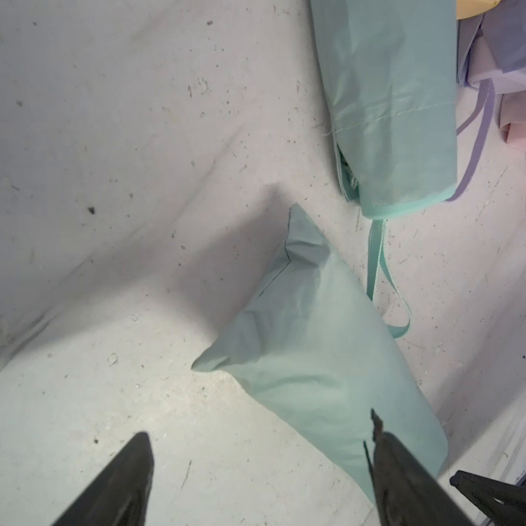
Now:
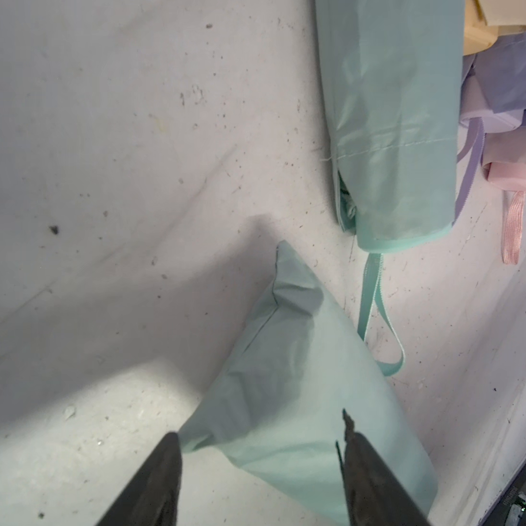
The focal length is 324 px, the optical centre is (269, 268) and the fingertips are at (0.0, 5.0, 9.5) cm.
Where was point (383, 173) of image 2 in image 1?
[377, 142]
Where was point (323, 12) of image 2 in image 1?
out of view
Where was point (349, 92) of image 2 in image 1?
[342, 69]
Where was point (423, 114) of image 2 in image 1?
[413, 83]
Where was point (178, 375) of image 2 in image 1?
[200, 332]
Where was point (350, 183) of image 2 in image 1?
[347, 154]
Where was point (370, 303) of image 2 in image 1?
[375, 267]
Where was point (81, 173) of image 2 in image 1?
[110, 162]
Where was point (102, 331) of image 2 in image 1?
[135, 293]
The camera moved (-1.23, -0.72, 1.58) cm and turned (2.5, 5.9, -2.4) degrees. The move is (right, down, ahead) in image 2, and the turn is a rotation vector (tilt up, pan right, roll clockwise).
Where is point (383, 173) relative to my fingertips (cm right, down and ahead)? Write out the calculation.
Match in image 1: (377, 142)
Lens distortion: small
With the camera's turn undone = (377, 142) rotated by (-2.5, -5.9, 2.4) degrees = (344, 165)
Disparity in x = 344 - 383 = -39 px
Pixels from centre = 344 - 269 = 75 px
Depth = (focal length * move right - pixels from centre * move ahead) / disparity = (324 * (-1.23) - 75 * 1.58) / (-39) = (-398.52 - 118.5) / (-39) = -517.02 / (-39) = 13.3 cm
Right of the camera ~ 4.7 cm
Down from the camera ~ -3.6 cm
From the fingertips = (right, down, depth) - fingertips = (4.7, -3.6, 13.3) - (0.0, 5.0, 9.5) = (4.7, -8.6, 3.8) cm
Would the fingertips close on that exact spot? no
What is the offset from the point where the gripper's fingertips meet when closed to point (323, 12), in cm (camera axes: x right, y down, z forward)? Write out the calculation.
Match in image 1: out of view, so can't triangulate
Estimated depth ~ 13.3 cm
Right of the camera ~ 2.2 cm
Down from the camera ~ -9.8 cm
From the fingertips = (right, down, depth) - fingertips = (2.2, -9.8, 13.3) - (0.0, 5.0, 9.5) = (2.2, -14.8, 3.8) cm
Would the fingertips close on that exact spot? no
